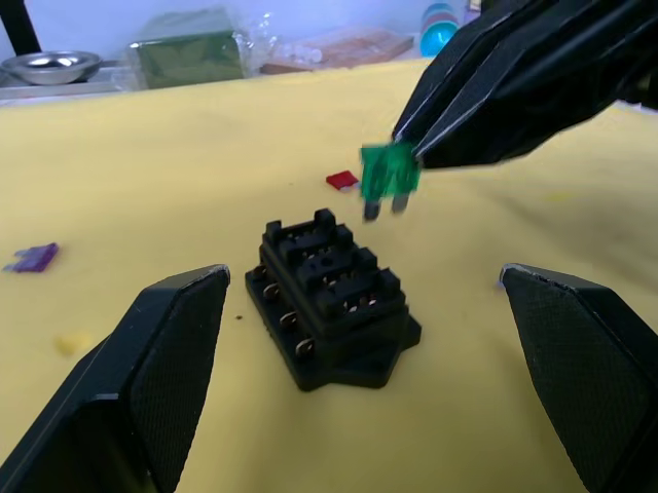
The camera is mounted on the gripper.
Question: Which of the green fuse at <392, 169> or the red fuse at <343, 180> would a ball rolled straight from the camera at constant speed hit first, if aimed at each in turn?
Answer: The green fuse.

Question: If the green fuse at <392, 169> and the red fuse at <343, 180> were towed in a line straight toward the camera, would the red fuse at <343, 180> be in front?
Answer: No.

